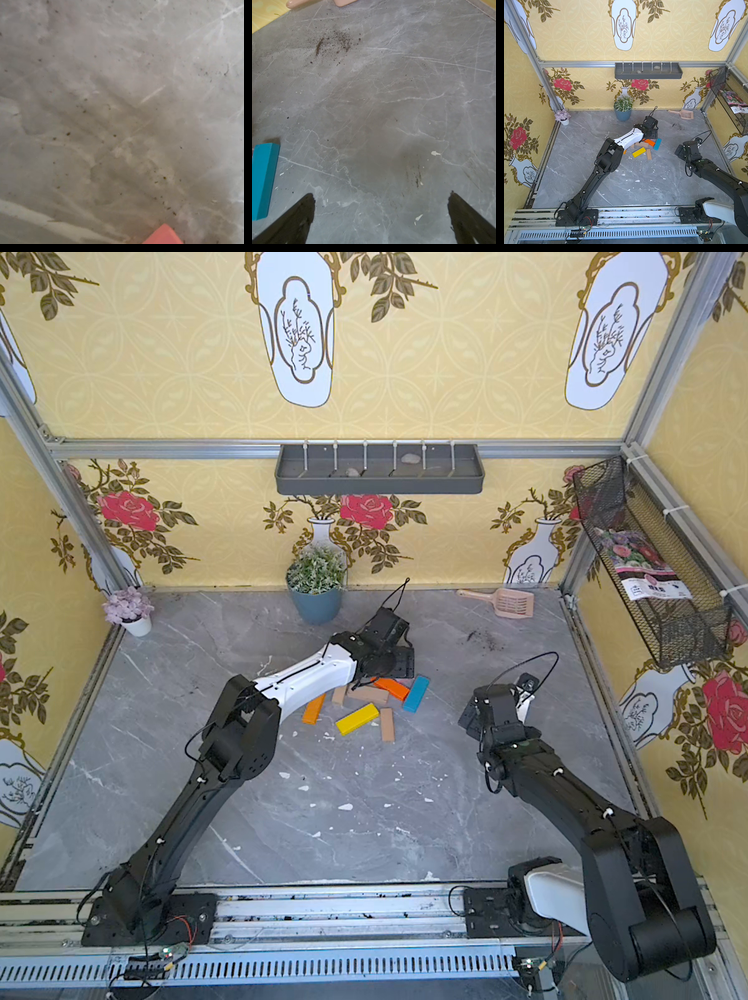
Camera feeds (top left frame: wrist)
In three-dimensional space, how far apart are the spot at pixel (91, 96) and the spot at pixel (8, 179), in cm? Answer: about 4.6 centimetres
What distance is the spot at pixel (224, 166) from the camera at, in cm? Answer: about 10.7 centimetres
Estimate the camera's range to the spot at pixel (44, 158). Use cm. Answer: about 10.8 centimetres
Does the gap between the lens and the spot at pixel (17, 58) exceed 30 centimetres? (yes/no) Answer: no
